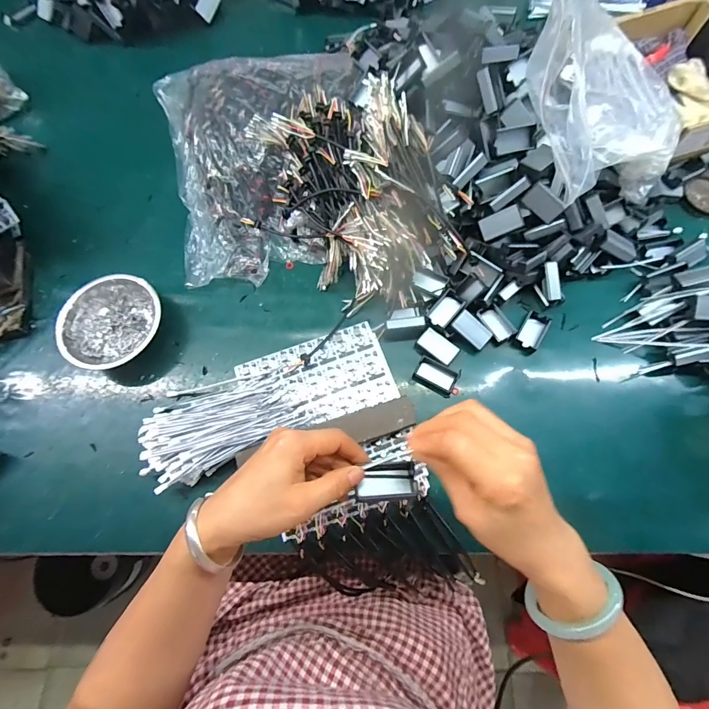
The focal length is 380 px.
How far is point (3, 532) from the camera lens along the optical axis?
0.440 meters

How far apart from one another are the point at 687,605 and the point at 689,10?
889 mm

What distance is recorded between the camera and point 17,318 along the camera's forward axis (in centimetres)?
52.5

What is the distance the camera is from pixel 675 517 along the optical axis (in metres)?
0.424

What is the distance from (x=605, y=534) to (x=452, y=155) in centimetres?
47.0

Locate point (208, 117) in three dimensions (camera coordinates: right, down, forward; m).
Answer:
(-0.204, -0.331, 0.524)

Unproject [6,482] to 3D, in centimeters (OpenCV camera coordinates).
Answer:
(-42.9, 15.7, 46.3)

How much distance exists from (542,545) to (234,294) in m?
0.468

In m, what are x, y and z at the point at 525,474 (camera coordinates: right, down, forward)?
(0.111, 0.078, 0.243)

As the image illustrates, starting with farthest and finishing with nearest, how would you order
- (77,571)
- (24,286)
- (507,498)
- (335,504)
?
(77,571) → (24,286) → (335,504) → (507,498)

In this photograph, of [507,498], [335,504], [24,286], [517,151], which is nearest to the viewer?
[507,498]

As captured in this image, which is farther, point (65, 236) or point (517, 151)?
point (65, 236)

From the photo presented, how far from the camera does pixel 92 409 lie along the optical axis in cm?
48.2

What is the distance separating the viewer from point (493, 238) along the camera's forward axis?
19.51 inches

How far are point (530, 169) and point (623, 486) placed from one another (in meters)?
0.388

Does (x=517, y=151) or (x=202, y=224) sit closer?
(x=517, y=151)

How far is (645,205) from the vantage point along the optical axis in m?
0.516

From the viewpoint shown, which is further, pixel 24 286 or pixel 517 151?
pixel 24 286

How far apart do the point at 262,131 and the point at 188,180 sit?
14.3cm

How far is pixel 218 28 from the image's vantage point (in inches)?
27.77

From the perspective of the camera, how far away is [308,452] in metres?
0.290

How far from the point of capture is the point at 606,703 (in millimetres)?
286

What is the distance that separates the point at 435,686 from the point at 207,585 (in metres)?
0.284
